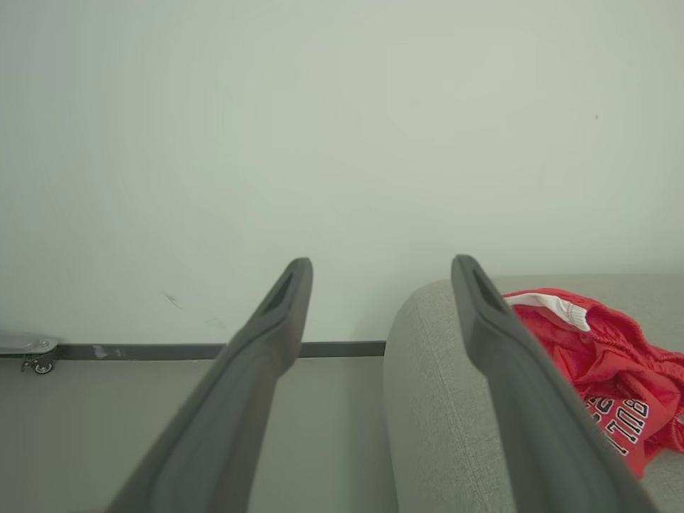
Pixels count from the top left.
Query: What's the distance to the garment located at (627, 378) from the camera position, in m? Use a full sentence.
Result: Looking through the camera, the garment located at (627, 378) is about 0.266 m away.
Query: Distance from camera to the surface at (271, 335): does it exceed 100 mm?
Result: No
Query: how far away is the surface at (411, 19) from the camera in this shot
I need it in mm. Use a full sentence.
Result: The z-distance from the camera to the surface at (411, 19) is 580 mm.
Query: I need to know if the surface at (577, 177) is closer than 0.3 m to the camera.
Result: No
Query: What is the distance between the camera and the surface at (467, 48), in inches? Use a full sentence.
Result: In camera coordinates, the surface at (467, 48) has a depth of 23.3 in.
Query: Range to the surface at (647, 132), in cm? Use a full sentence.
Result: Along the camera's viewing axis, the surface at (647, 132) is 63.6 cm out.
